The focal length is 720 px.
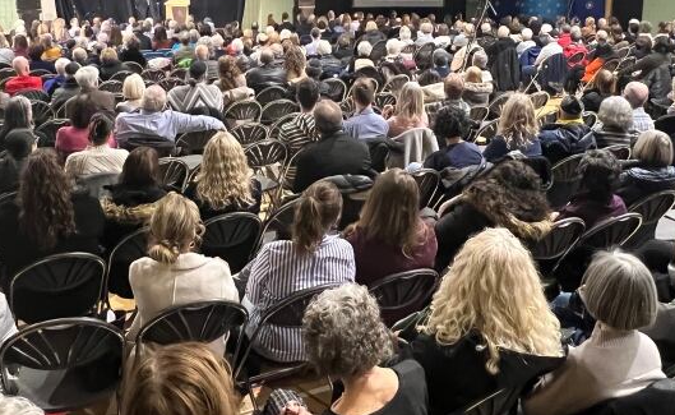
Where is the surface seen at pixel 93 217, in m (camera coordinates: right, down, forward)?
(-1.36, 0.06, 3.98)

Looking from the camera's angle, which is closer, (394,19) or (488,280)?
(488,280)

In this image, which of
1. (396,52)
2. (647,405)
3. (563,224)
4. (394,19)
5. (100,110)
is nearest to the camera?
(647,405)

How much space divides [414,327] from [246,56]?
359 inches

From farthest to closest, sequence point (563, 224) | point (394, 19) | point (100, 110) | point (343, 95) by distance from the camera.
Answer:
point (394, 19) > point (343, 95) > point (100, 110) > point (563, 224)

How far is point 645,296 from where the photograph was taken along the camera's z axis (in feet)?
8.07

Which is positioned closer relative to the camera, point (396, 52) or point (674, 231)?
point (674, 231)

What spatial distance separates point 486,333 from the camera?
2.52m

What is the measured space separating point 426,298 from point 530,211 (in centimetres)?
79

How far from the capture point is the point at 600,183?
13.9ft

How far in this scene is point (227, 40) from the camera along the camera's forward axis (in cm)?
1434

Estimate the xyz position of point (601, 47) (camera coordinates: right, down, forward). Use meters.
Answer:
(4.49, -2.71, 12.49)

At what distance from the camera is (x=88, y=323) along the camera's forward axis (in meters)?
2.78

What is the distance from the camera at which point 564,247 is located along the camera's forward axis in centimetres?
409

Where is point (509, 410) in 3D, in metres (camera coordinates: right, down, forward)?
(0.61, 0.72, 2.60)

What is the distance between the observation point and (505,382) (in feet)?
8.16

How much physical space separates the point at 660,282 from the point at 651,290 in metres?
1.10

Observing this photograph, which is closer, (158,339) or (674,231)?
(158,339)

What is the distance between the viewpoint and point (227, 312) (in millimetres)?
3066

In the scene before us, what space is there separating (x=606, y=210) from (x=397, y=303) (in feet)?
5.08

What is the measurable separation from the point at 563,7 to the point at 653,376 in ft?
62.9

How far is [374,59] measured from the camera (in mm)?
13148

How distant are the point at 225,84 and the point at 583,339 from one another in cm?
614
